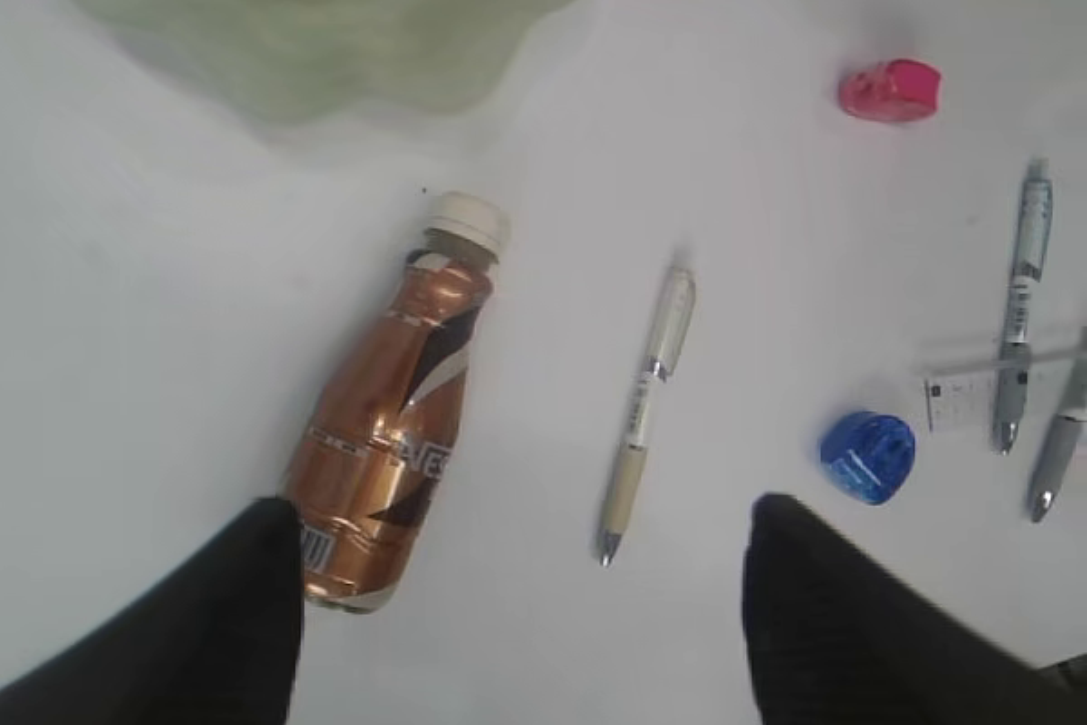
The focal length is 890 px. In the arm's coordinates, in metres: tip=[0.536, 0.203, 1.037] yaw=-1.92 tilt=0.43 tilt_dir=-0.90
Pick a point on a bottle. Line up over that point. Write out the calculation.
Bottle: pixel (372, 455)
Spot straight below the gripper: (380, 408)
Error right in the picture ≈ -0.003 m
Error up in the picture ≈ -0.017 m
Picture right, in the arm's axes = (cos(yaw), sin(yaw)) = (cos(-1.92), sin(-1.92)) = (-0.342, -0.940)
Picture up, in the arm's axes = (-sin(yaw), cos(yaw)) = (0.940, -0.342)
Move = error right × picture right + error up × picture up = -0.003 × (-0.342, -0.940) + (-0.017) × (0.940, -0.342) = (-0.015, 0.009) m
Target = tip + move = (0.536, 0.203) + (-0.015, 0.009) = (0.521, 0.212) m
Length of the move = √((-0.015)² + 0.009²) = 0.017 m
Lined up before moving (within 0.02 m)? 0.017 < 0.02, so yes
